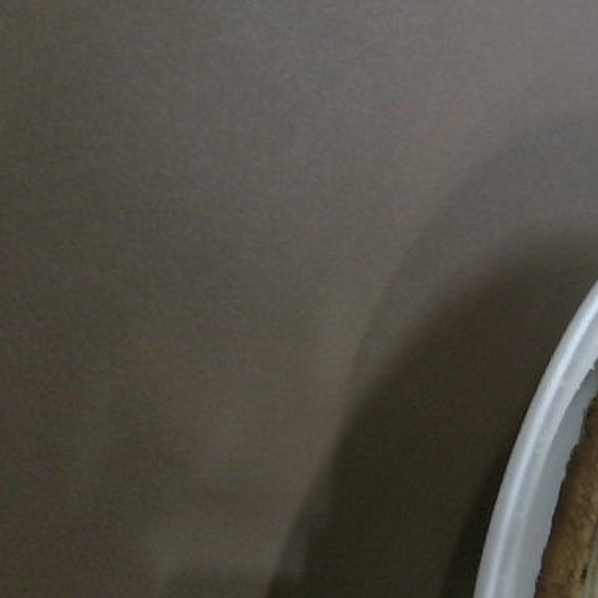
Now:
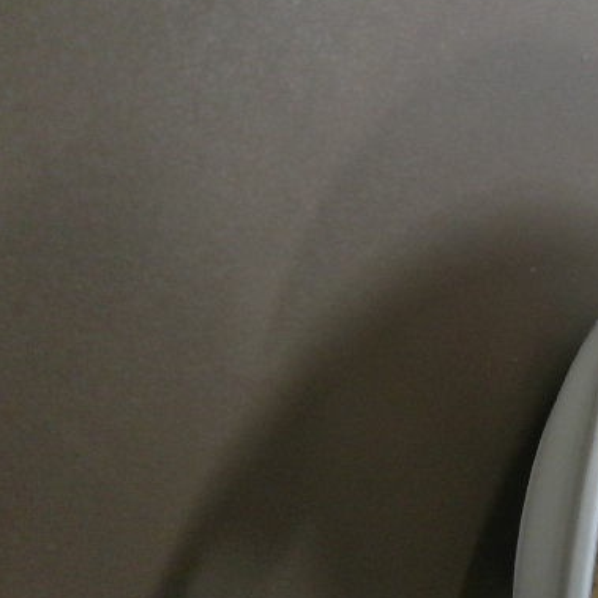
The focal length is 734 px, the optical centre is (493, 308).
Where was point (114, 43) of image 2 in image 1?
[219, 177]
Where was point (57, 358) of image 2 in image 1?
[178, 450]
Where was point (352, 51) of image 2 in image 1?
[416, 149]
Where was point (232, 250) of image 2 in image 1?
[316, 339]
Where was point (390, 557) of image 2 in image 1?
[452, 596]
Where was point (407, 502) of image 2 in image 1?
[467, 545]
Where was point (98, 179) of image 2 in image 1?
[208, 294]
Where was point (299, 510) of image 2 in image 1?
[373, 560]
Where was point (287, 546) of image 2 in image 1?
[364, 592]
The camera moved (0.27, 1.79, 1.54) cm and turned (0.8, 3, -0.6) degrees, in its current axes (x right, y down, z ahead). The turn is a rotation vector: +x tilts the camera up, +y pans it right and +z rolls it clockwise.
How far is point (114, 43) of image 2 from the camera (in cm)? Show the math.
In image 1: (219, 177)
Lens distortion: small
Corrected for the turn = (219, 177) rotated by (-0.8, -3, 0.6) degrees = (176, 182)
Parallax in y = 182 - 43 = 139 px
Pixels from centre = 182 - 308 = -126 px
Depth = (focal length * move down - pixels from centre * move ahead) / parallax = (734 * 1.79 - (-126) * 1.54) / 139 = (1313.86 - (-194.04)) / 139 = 1507.9 / 139 = 10.8 cm
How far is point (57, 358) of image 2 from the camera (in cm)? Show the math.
In image 1: (178, 450)
Lens distortion: small
Corrected for the turn = (178, 450) rotated by (-0.8, -3, 0.6) degrees = (129, 461)
Parallax in y = 461 - 358 = 103 px
Pixels from centre = 461 - 308 = 153 px
Depth = (focal length * move down - pixels from centre * move ahead) / parallax = (734 * 1.79 - 153 * 1.54) / 103 = (1313.86 - 235.62) / 103 = 1078.24 / 103 = 10.5 cm
